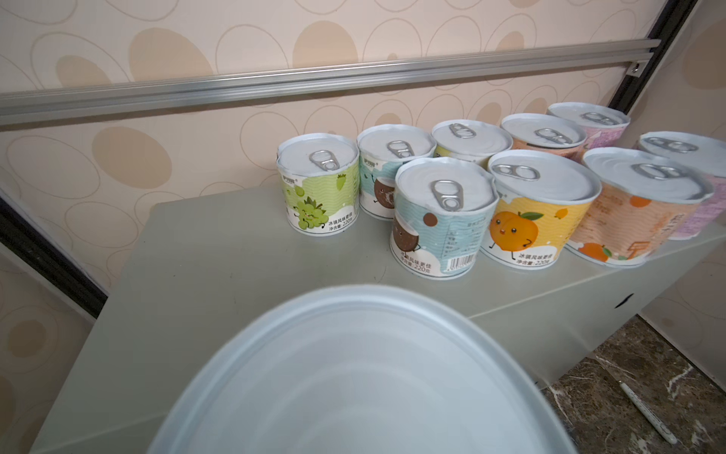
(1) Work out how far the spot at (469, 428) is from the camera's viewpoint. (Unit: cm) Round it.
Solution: 7 centimeters.
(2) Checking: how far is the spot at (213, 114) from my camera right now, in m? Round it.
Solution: 0.41 meters.
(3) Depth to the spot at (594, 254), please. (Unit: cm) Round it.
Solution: 21 centimeters.
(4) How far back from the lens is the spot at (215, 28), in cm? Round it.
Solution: 35 centimeters.
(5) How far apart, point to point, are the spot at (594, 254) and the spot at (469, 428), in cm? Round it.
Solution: 21 centimeters.
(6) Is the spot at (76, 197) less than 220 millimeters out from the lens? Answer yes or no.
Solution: No.
